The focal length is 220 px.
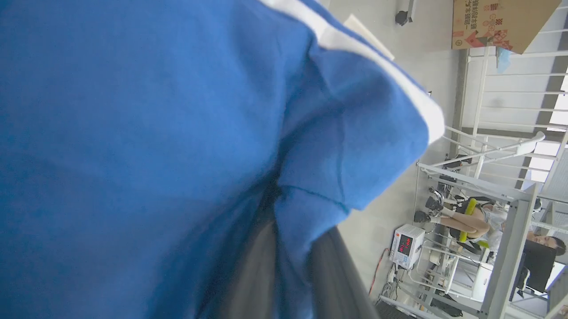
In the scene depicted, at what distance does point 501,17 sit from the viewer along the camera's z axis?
1118mm

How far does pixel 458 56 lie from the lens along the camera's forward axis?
1.471 meters

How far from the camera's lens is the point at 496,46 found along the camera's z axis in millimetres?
1185

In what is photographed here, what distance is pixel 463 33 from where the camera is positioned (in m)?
1.237

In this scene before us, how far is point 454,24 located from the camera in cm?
124.5

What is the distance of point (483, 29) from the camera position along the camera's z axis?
118.0cm
